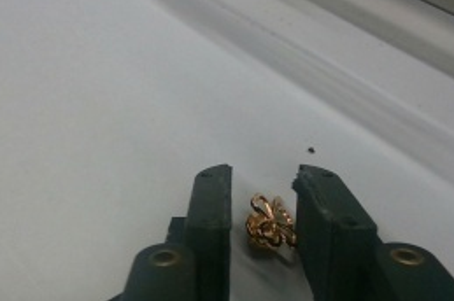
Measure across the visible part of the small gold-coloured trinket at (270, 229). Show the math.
Physical size ≈ 1.3 cm
Opposite edges: (270, 205), (270, 249)
Size in the image = 249 − 205 = 44 px
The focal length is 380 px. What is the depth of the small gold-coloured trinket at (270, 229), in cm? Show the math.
Distance from the camera = focal length × physical size ÷ size in the image = 380 × 1.3 ÷ 44 = 11.2 cm
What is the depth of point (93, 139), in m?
0.130
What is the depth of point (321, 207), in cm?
7.8
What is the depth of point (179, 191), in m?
0.120
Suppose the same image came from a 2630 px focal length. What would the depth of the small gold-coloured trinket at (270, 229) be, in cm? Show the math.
Distance from the camera = focal length × physical size ÷ size in the image = 2630 × 1.3 ÷ 44 = 77.7 cm
